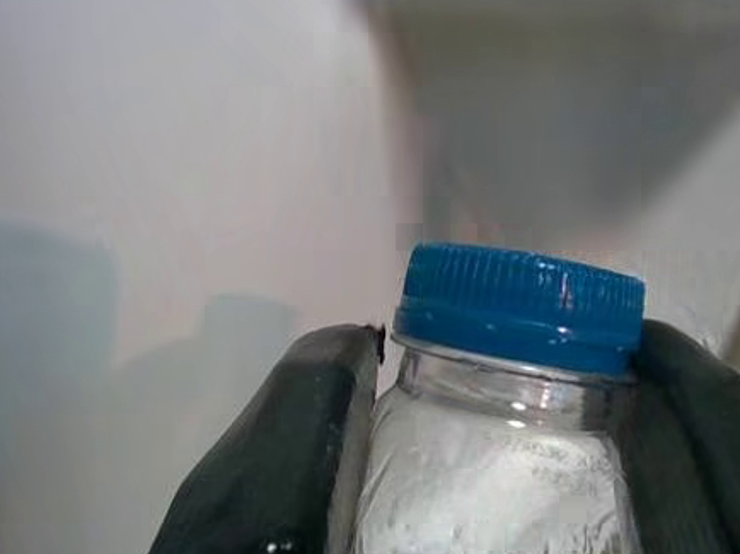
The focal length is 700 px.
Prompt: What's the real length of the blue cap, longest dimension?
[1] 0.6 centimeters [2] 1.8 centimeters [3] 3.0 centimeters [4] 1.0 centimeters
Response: 3

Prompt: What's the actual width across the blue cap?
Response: 1.3 centimeters.

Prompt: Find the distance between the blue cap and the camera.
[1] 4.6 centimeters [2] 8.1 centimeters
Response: 2

